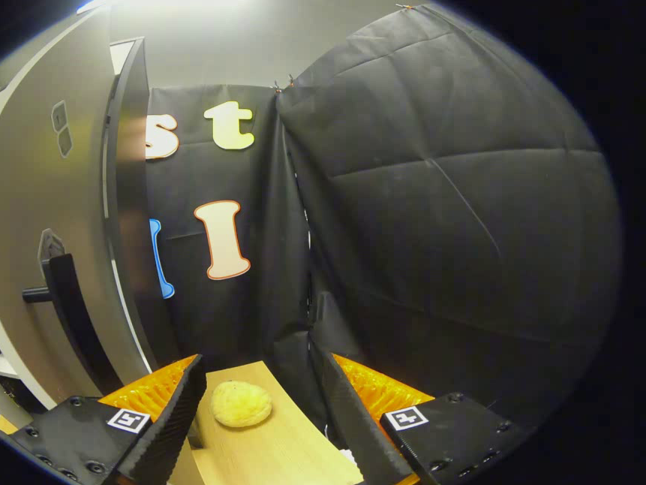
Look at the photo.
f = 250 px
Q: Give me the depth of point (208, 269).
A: About 29.6 inches
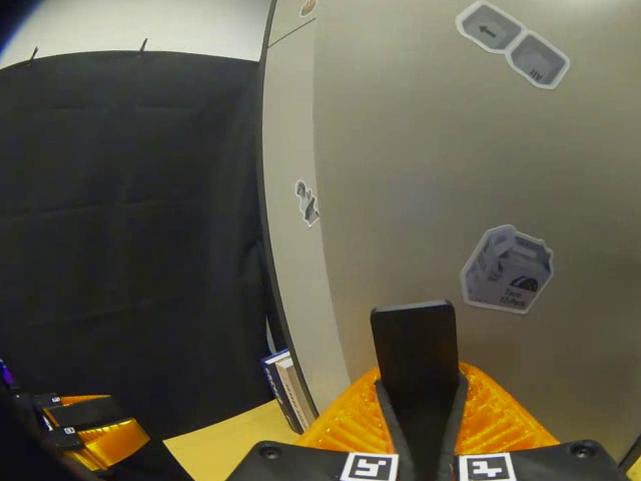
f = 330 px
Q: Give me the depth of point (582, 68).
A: About 3.5 inches
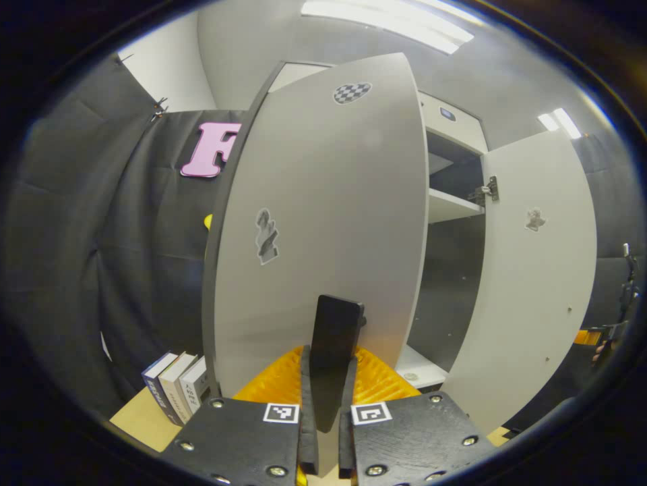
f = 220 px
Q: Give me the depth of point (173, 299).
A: About 22.1 inches
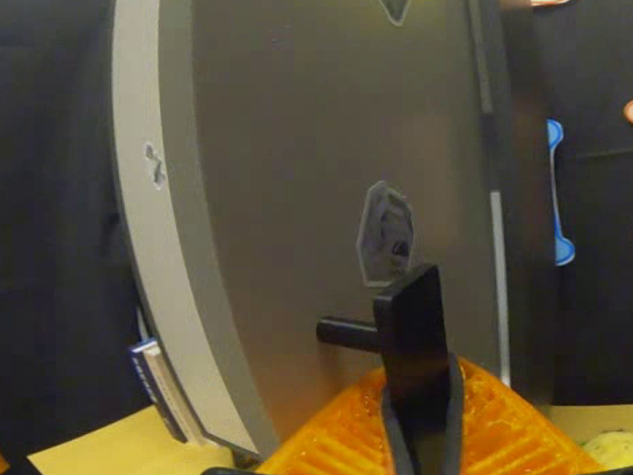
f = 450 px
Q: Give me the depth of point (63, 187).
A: About 50.5 inches
